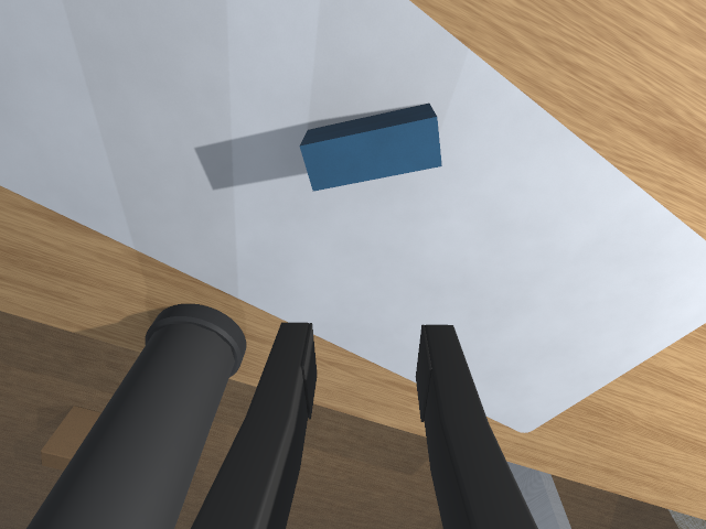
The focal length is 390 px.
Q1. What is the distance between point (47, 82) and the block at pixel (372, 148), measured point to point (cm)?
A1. approx. 21.6 cm

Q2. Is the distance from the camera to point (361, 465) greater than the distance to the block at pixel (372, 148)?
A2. yes

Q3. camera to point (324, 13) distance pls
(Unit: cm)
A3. approx. 22.5 cm

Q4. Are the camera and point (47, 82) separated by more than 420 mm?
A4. no

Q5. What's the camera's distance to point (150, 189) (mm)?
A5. approx. 292 mm

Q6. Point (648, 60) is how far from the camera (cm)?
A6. approx. 23.2 cm

